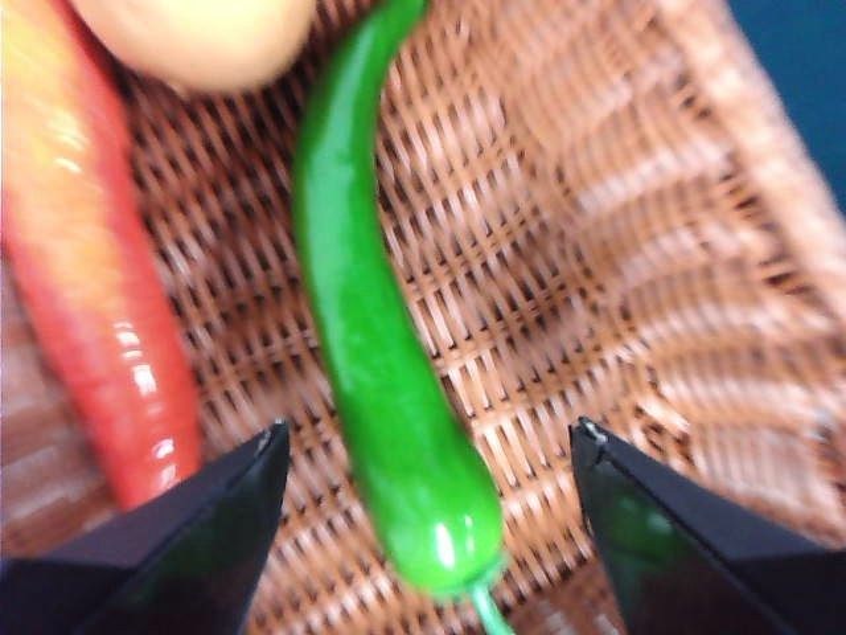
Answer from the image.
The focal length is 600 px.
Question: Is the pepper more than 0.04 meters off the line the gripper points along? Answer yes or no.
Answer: no

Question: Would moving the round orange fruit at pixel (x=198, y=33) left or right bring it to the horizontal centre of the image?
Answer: right

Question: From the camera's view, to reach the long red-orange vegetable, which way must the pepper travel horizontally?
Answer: left

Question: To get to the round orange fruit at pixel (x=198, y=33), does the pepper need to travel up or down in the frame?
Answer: up

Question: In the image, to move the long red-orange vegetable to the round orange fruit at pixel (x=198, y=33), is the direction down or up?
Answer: up

